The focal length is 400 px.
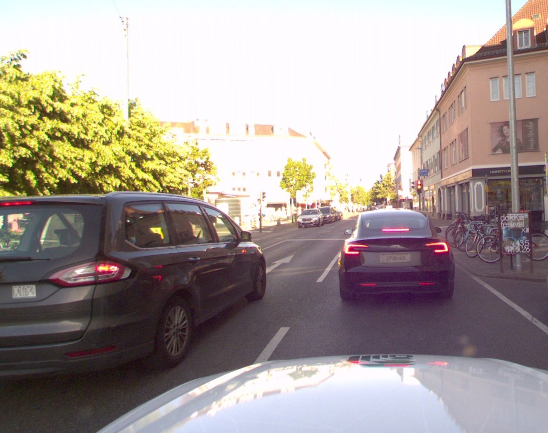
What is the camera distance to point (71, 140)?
718 inches

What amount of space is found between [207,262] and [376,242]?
91.7 inches

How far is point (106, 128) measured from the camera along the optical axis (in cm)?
1990

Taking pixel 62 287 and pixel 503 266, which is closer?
pixel 62 287

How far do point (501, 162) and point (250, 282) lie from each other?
23.3 meters

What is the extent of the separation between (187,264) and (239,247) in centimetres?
163

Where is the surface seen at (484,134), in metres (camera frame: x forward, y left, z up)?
(24.08, -14.11, 5.43)

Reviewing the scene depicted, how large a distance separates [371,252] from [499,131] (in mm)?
22994

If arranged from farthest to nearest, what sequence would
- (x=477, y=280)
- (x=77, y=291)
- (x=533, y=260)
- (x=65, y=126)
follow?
1. (x=65, y=126)
2. (x=533, y=260)
3. (x=477, y=280)
4. (x=77, y=291)

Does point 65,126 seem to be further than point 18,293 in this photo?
Yes

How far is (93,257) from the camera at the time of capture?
3542 millimetres

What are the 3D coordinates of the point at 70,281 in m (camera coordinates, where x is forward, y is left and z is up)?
(3.47, 1.43, -0.47)

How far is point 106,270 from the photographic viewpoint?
3.59 meters

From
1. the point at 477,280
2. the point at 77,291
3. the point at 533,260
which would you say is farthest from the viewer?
the point at 533,260

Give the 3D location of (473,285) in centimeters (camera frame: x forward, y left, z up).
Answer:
(665, -362, -126)

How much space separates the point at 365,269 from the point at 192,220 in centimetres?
253

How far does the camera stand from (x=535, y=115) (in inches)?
873

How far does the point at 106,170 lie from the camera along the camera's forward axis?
19678 mm

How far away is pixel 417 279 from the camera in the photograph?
5.48 m

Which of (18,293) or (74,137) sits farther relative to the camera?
(74,137)

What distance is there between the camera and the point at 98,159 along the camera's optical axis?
18832mm

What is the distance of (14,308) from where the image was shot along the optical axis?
3403 millimetres

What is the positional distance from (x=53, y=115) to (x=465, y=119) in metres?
23.5
